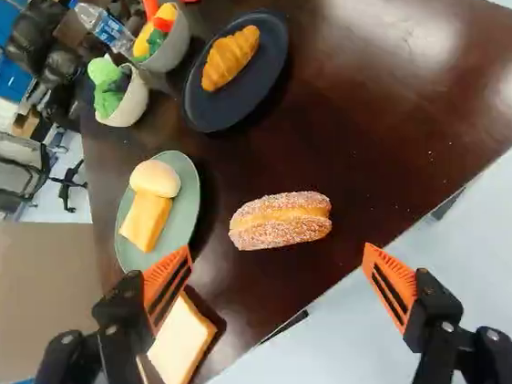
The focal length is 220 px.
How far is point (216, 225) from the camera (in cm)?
35.1
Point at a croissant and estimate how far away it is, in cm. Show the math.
Location: (231, 57)
Opposite edges: (201, 81), (256, 26)
Apparent span = √((256 − 201)² + (81 − 26)²) = 78 px
Actual span ≈ 13.6 cm
Distance from the camera = focal length × actual span ÷ apparent span = 220 × 13.6 ÷ 78 = 38.4 cm
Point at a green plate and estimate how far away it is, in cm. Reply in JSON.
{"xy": [187, 192], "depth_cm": 39.3}
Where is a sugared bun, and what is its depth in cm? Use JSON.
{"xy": [280, 221], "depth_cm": 23.0}
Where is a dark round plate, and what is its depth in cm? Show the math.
Location: (216, 116)
Opposite edges: (195, 128), (276, 14)
Apparent span = √((276 − 195)² + (128 − 14)²) = 140 px
Actual span ≈ 24.6 cm
Distance from the camera = focal length × actual span ÷ apparent span = 220 × 24.6 ÷ 140 = 38.7 cm
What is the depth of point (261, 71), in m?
0.377
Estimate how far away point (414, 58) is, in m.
0.258
